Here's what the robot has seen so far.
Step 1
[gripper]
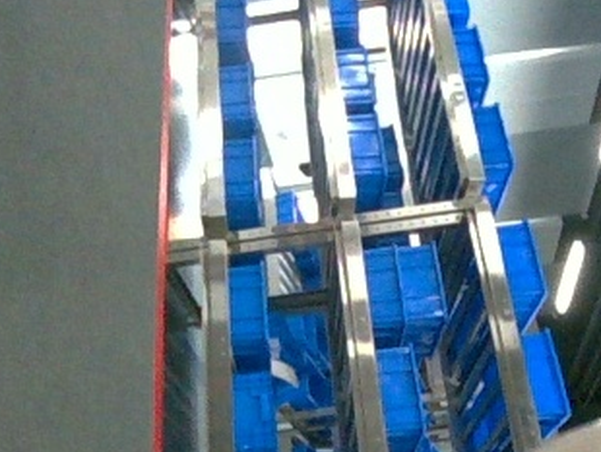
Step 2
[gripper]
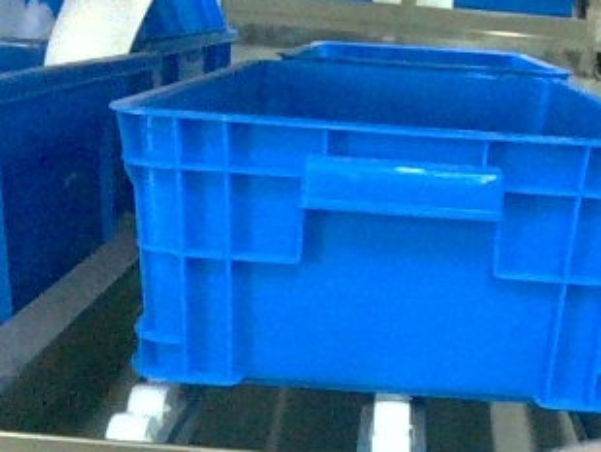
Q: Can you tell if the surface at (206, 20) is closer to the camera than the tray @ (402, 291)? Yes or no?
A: No
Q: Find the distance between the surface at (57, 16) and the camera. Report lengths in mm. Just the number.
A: 858
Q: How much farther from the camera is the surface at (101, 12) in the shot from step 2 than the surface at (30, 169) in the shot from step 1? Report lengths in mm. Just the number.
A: 261
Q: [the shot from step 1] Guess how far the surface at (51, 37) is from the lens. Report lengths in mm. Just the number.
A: 580
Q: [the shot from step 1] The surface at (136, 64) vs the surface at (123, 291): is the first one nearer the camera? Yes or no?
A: No
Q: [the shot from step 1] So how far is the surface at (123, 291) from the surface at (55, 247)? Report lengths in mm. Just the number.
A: 131
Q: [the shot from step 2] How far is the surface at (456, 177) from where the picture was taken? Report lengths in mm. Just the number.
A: 391
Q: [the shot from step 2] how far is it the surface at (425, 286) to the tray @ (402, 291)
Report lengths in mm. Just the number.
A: 13
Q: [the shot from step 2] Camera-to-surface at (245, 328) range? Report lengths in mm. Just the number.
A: 452
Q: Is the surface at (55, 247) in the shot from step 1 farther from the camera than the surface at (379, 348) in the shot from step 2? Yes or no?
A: Yes
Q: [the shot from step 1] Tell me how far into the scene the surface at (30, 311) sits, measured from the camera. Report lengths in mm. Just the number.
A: 474
